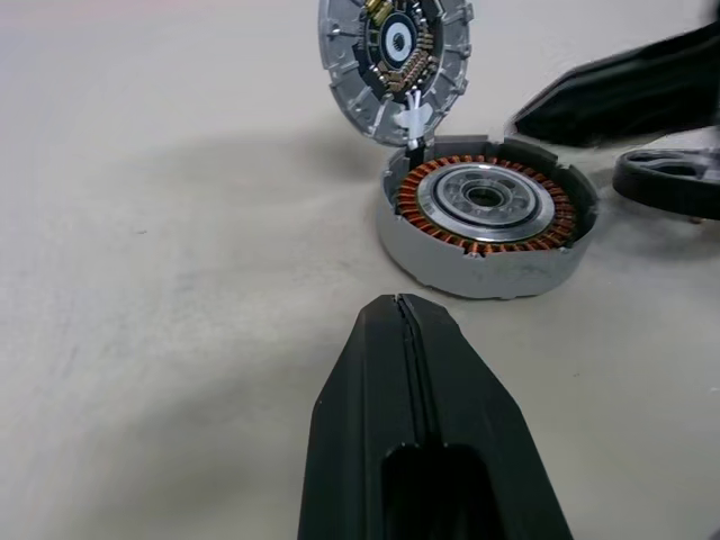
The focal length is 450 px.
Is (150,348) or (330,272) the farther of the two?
(330,272)

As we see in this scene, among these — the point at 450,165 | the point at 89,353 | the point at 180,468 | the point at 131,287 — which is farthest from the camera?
the point at 450,165

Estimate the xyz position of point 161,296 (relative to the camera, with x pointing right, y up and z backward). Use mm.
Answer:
(-80, -10, -179)

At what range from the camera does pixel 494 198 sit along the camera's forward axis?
0.198 metres

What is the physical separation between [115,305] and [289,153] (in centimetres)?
12.7

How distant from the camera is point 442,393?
0.065 m

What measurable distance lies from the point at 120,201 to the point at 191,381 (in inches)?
4.62

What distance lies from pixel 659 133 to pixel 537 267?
0.255ft

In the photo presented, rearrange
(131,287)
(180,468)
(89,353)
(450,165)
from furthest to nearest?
(450,165) > (131,287) > (89,353) > (180,468)

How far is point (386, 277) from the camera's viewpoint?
0.621ft

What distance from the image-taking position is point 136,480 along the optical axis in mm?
128

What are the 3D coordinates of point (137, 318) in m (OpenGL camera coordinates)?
(-0.086, -0.018, -0.170)

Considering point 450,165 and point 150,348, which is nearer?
point 150,348

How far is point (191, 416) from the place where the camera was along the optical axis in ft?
0.468

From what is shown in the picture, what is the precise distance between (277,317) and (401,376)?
11.1cm

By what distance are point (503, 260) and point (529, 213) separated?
3.6 centimetres

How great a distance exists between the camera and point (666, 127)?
0.173 m

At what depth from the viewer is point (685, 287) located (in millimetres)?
188

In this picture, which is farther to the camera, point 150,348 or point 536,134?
point 536,134

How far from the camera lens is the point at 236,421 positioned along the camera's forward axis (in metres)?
0.142

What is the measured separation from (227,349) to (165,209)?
9.4 cm

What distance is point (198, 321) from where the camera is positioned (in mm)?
170

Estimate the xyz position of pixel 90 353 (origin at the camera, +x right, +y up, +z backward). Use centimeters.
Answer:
(-9.7, -3.0, -15.9)
